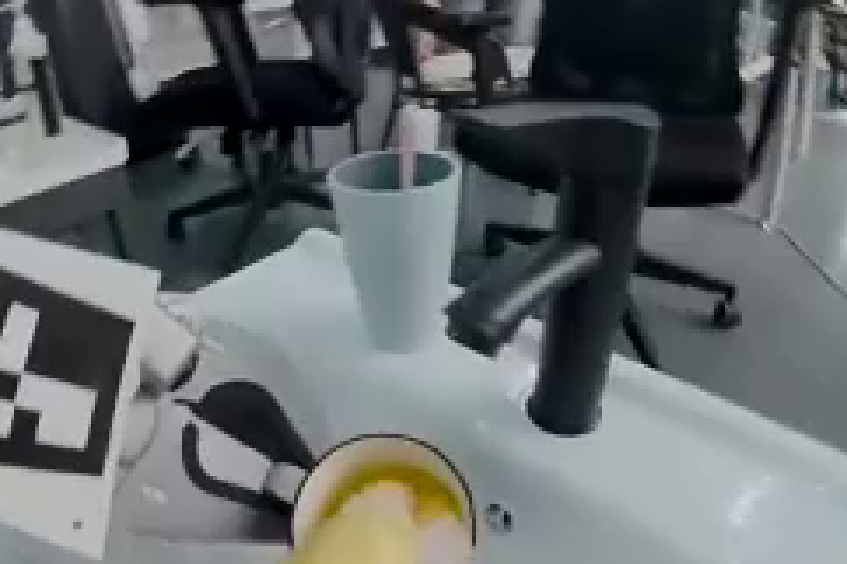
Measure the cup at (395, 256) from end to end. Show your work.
Actual size ≈ 12.8 cm
Edges: (395, 152), (395, 348)
Size in the image = 348 − 152 = 196 px
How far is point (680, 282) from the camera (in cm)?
114.8
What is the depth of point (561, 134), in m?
0.19
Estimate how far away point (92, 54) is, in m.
2.04
